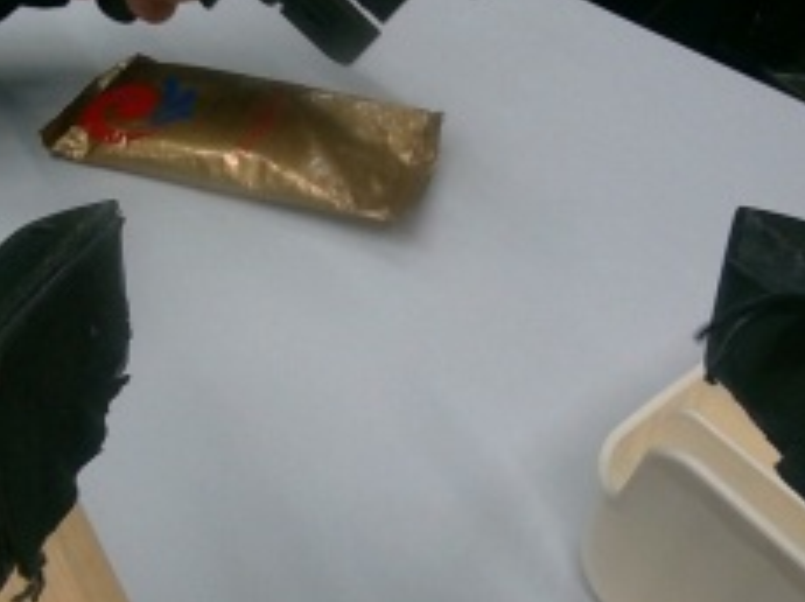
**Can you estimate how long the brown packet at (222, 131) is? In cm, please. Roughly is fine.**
About 20 cm.

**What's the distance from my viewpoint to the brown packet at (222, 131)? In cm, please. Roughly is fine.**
About 39 cm.

